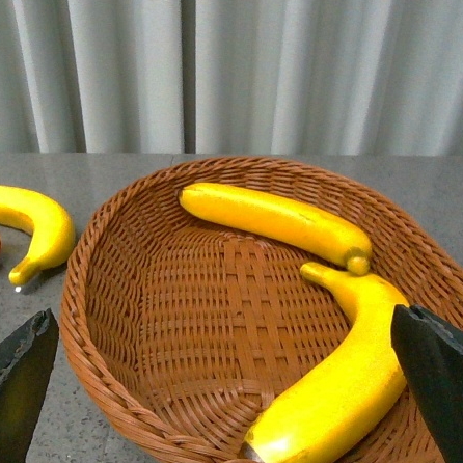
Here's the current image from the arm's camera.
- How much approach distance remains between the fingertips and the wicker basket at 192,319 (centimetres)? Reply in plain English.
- Moving straight along its axis, the tool tip reaches the level of the wicker basket at 192,319 after 16.0 centimetres.
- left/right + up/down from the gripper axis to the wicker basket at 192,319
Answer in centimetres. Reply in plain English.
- To line the gripper up with the wicker basket at 192,319 in its own frame, it should move 0.3 centimetres to the right and 14.9 centimetres down.
